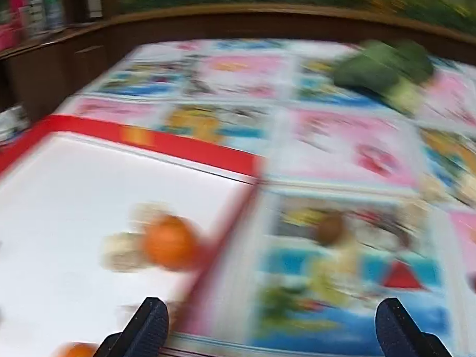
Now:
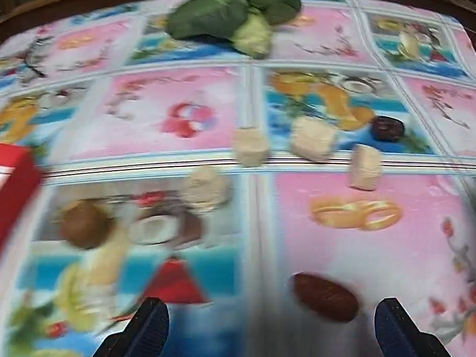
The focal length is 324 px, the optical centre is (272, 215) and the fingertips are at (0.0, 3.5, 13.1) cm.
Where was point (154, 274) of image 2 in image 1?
[386, 269]
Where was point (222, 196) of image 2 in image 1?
[419, 222]
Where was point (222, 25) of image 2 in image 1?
[379, 83]
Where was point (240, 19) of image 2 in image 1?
[393, 80]
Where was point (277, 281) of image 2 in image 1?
[462, 280]
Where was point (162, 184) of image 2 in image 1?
[376, 207]
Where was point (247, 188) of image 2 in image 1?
[434, 218]
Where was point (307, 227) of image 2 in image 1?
[474, 249]
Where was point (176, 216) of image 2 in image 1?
[391, 232]
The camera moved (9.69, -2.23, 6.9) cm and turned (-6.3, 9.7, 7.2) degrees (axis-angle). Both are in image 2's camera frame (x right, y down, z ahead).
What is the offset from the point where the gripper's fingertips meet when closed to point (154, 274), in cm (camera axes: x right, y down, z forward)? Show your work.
In image 1: (386, 269)
Lens distortion: too large to triangulate
Depth by eye ≈ 14.1 cm
Right of the camera ≈ -5.5 cm
Down from the camera ≈ 2.7 cm
From the fingertips = (right, down, depth) - fingertips = (-5.5, 2.7, 14.1) - (0.0, 3.5, 13.1) = (-5.5, -0.8, 1.0) cm
Between the fingers? no
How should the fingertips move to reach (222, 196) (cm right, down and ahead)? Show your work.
In image 1: (419, 222)
Lens distortion: too large to triangulate
Depth by eye ≈ 16.3 cm
Right of the camera = (x - centre x) × depth / focal length = (222 - 272) × 16.3 / 324 = -2.5 cm
Down from the camera = (y - centre y) × depth / focal length = (196 - 215) × 16.3 / 324 = -1.0 cm
From the fingertips = (right, down, depth) - fingertips = (-2.5, -1.0, 16.3) - (0.0, 3.5, 13.1) = (-2.5, -4.5, 3.2) cm
Between the fingers? no
